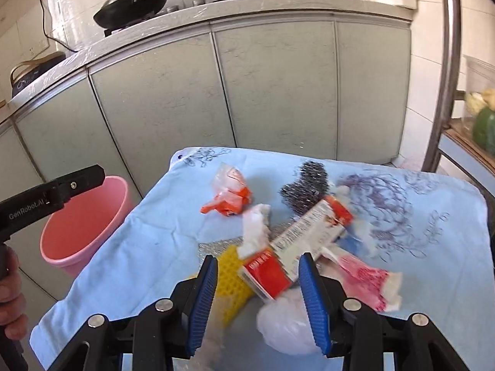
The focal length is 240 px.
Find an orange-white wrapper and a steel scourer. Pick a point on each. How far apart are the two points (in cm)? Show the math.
Orange-white wrapper: at (229, 196), depth ≈ 28.8 cm
Steel scourer: at (306, 184), depth ≈ 26.2 cm
Offset across the image ≈ 9.0 cm
Depth offset = 28.8 − 26.2 = 2.6 cm
Total distance = √(offset across the image² + depth offset²) = √(9.0² + 2.6²) = 9.4 cm
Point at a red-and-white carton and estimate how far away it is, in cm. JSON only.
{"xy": [295, 249], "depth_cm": 21.4}
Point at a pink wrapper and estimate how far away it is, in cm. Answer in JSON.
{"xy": [365, 276], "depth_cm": 18.9}
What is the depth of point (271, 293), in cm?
18.6
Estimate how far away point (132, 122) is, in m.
0.65
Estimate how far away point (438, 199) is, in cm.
25.2
